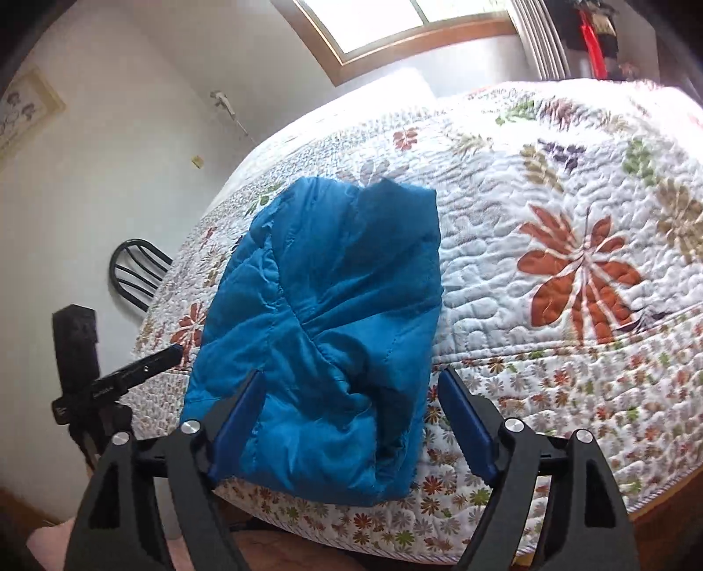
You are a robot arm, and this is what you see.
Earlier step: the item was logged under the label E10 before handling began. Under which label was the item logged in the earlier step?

The item was logged under the label E10.

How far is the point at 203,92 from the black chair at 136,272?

155.8 cm

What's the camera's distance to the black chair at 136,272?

109.3 cm

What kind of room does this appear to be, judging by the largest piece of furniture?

It appears to be a bedroom with a large bed.

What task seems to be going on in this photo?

A gripper seems to be folding or handling a blue piece of quilted fabric.

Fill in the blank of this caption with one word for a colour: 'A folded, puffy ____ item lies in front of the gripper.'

Blue

